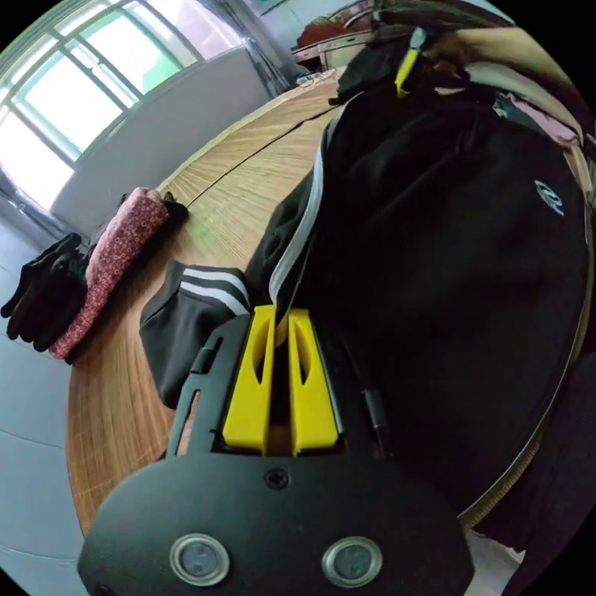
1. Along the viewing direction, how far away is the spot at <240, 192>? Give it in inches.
Measured from the camera, the spot at <240, 192> is 19.4 in away.
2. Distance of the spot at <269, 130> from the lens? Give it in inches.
The z-distance from the camera to the spot at <269, 130> is 28.8 in.
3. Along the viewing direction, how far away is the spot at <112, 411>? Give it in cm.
Measured from the camera, the spot at <112, 411> is 29.9 cm away.
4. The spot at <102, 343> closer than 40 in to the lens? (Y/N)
Y
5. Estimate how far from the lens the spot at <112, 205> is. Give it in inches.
From where the picture was taken, the spot at <112, 205> is about 61.1 in away.
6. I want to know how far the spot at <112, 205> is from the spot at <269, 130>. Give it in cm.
distance from the spot at <112, 205> to the spot at <269, 130> is roughly 199.4 cm
